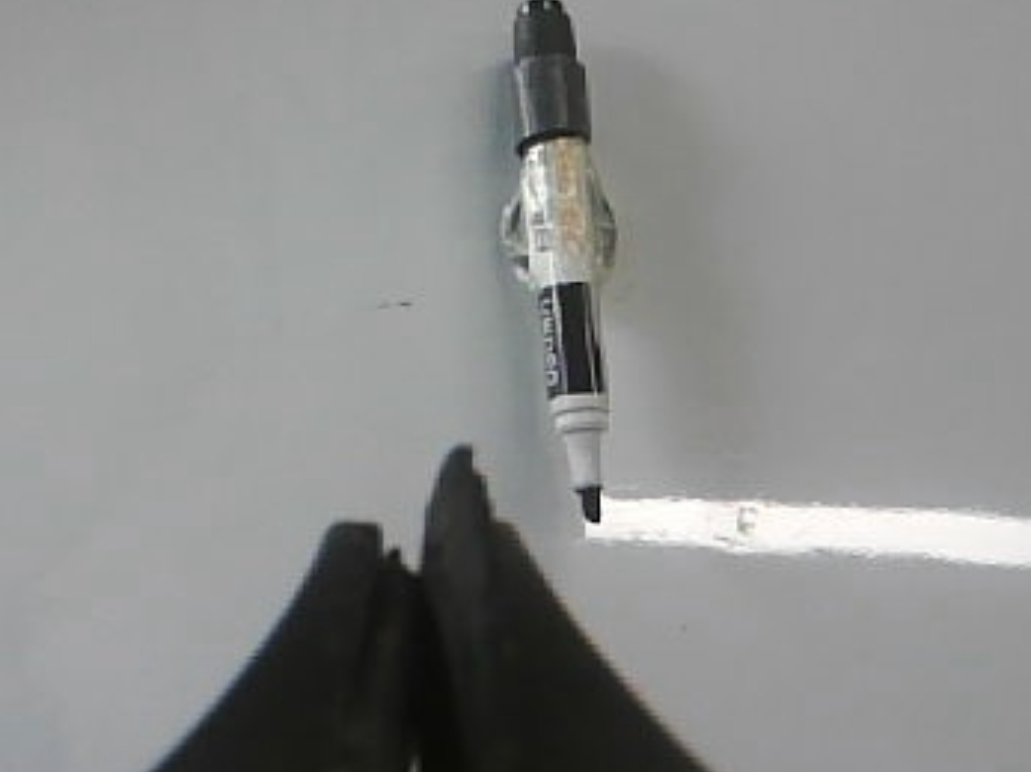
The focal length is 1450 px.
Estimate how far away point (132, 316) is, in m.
0.390
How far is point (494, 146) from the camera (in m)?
0.398
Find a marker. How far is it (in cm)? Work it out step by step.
Location: (554, 256)
Opposite edges: (560, 1), (560, 434)
Size in pixels = 434 - 1 = 433 px
Physical size ≈ 11.5 cm
Distance = focal length × physical size / size in pixels = 1450 × 11.5 / 433 = 38.5 cm
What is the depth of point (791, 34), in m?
0.402
